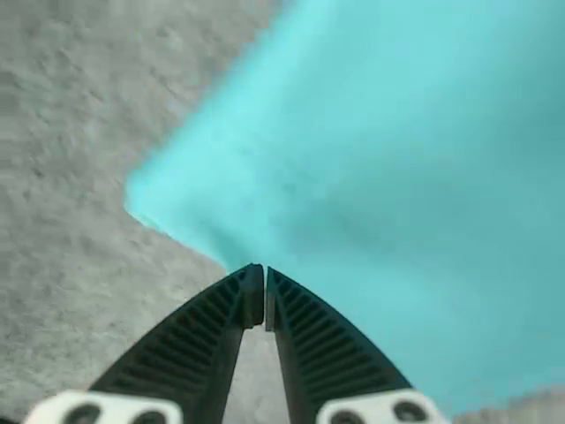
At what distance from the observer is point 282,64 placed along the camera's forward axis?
134 mm

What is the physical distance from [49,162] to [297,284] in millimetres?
114

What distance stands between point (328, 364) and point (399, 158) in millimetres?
87

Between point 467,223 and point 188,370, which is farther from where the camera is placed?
point 467,223

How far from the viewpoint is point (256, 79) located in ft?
0.448

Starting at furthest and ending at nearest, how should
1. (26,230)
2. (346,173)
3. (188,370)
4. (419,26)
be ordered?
(26,230), (346,173), (419,26), (188,370)

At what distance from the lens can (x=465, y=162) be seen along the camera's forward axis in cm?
14.8

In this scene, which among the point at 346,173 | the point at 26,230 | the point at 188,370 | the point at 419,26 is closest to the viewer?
the point at 188,370

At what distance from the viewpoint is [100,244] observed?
0.178 m

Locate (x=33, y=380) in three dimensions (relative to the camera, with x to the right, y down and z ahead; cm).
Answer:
(-14.2, 9.2, 21.9)

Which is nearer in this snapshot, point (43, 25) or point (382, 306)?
point (43, 25)

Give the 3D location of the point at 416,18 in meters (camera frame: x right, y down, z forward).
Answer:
(0.039, -0.060, 0.125)

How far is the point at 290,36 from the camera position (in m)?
0.129

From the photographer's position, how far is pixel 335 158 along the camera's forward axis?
5.90 inches

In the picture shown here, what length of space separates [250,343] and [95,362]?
87 mm

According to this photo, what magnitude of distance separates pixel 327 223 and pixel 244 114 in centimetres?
5.3

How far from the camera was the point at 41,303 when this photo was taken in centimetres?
19.7

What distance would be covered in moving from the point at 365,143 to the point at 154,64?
78mm

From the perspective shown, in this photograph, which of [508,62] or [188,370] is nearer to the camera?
[188,370]

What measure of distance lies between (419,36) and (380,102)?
0.077 feet

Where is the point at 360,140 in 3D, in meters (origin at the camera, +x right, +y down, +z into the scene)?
(0.026, -0.026, 0.146)

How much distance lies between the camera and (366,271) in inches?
6.63

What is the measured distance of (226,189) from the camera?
0.153 meters
